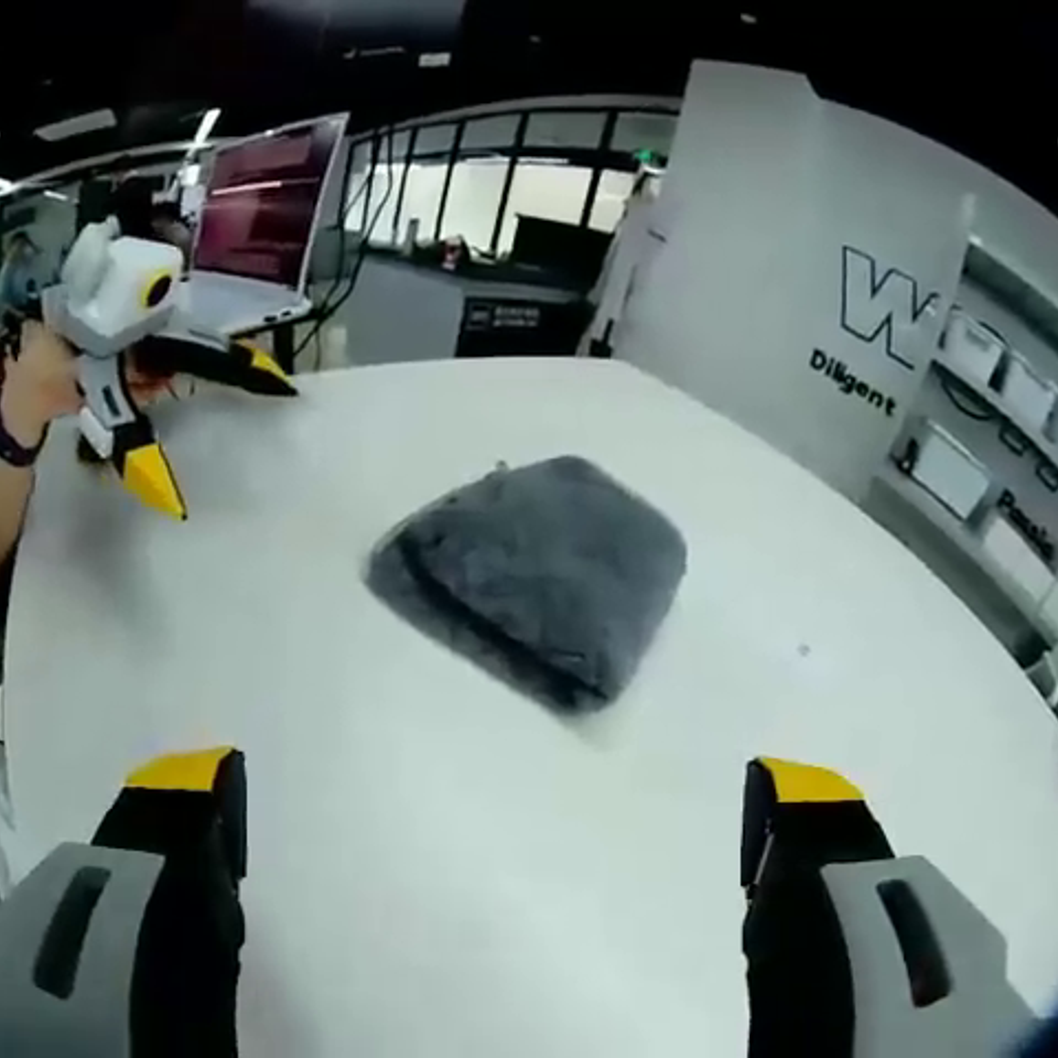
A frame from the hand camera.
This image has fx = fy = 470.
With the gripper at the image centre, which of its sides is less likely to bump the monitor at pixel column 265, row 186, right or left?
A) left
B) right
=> B) right
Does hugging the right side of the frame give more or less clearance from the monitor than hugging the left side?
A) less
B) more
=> B) more
